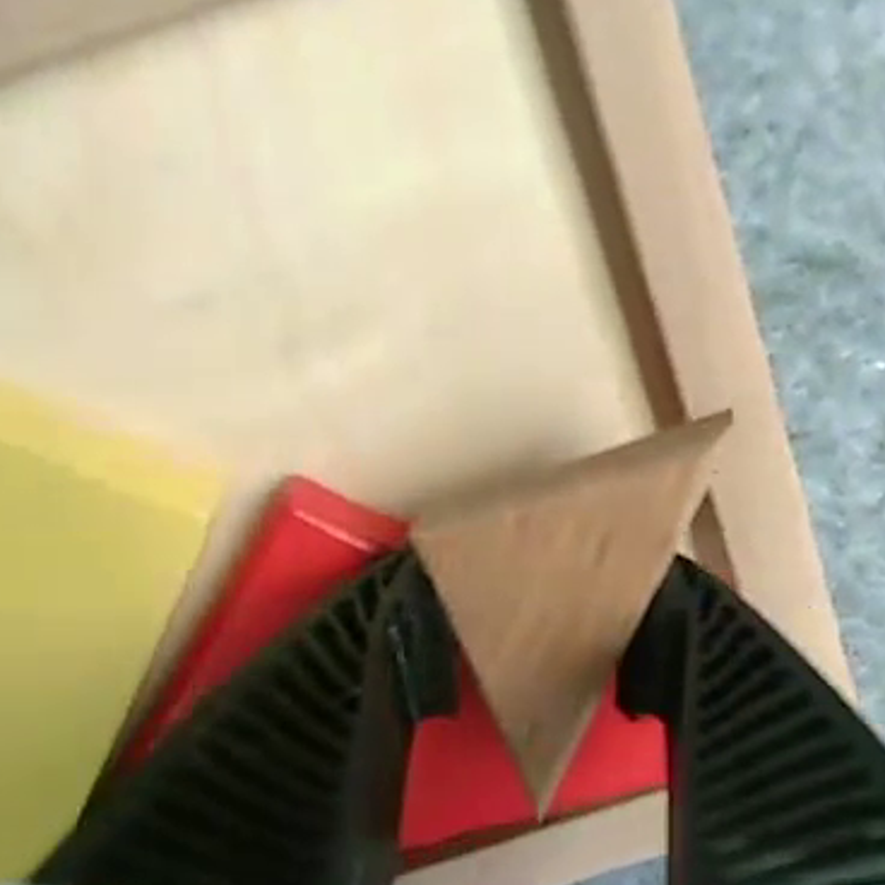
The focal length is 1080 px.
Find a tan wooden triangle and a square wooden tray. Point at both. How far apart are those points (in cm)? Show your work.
Tan wooden triangle: pixel (547, 563), depth ≈ 10.4 cm
Square wooden tray: pixel (301, 162), depth ≈ 11.1 cm
Offset in the image plane ≈ 4.7 cm
Depth offset = 11.1 − 10.4 = 0.7 cm
Distance = √(offset in the image plane² + depth offset²) = √(4.7² + 0.7²) = 4.8 cm
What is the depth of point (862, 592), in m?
0.14
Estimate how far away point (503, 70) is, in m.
0.11
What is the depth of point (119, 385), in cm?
11.7
